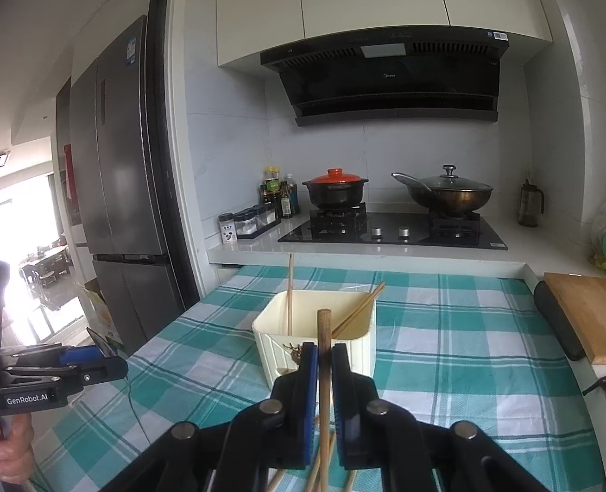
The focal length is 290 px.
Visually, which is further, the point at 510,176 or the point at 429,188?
the point at 510,176

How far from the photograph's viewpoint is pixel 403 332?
511mm

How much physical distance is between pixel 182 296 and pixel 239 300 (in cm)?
45.3

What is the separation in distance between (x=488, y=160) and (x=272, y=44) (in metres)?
1.010

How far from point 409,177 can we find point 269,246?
0.504 metres

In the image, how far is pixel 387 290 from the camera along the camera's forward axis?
67.6 centimetres

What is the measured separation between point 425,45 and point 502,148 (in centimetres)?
57.4

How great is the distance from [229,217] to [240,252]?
0.150 meters

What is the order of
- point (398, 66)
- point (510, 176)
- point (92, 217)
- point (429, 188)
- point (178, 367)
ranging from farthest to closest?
point (92, 217)
point (510, 176)
point (398, 66)
point (429, 188)
point (178, 367)

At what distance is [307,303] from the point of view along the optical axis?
1.521 feet

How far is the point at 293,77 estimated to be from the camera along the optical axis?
3.452 ft

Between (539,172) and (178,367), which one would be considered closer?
(178,367)

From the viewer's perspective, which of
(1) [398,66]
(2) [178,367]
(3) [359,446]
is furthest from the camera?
(1) [398,66]

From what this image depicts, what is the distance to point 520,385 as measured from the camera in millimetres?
308

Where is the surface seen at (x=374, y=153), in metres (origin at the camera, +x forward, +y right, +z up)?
(1.232, 0.320, 0.431)

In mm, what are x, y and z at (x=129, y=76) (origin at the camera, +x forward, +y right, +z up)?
(846, -714, 710)

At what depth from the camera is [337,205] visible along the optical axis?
104.0 centimetres

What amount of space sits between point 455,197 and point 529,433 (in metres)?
0.724

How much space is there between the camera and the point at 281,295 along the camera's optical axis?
0.461 m

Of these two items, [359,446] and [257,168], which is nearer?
[359,446]

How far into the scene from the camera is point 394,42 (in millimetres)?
745

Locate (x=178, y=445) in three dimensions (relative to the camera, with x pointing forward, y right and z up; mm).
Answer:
(51, -31, -47)

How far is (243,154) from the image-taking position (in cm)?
120.3
